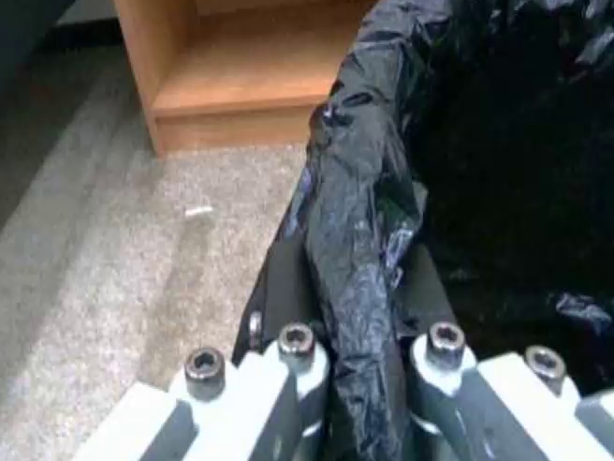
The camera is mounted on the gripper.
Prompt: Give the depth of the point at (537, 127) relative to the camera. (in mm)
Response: 189 mm

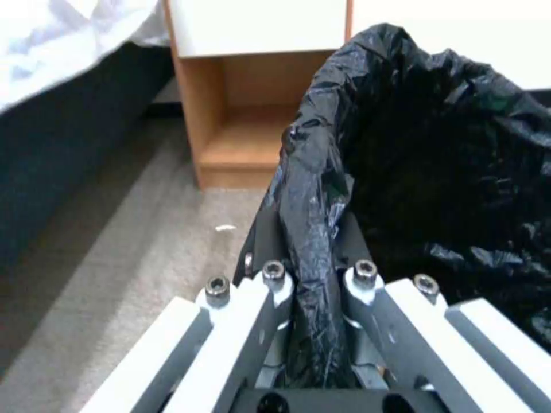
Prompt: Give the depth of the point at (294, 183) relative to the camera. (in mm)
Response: 110 mm

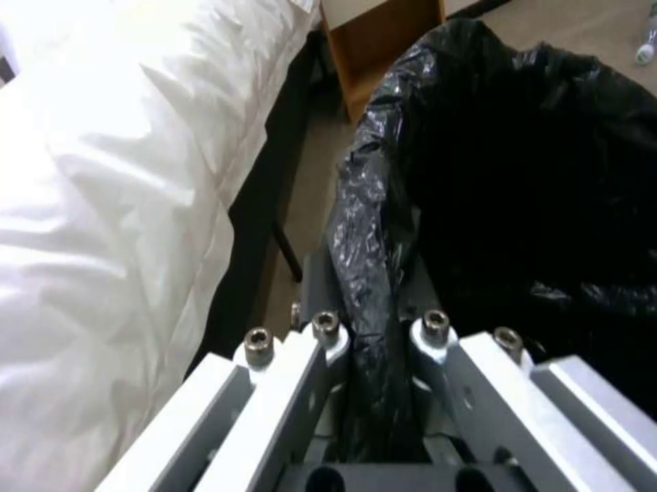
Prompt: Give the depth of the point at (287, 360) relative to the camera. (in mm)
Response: 81 mm

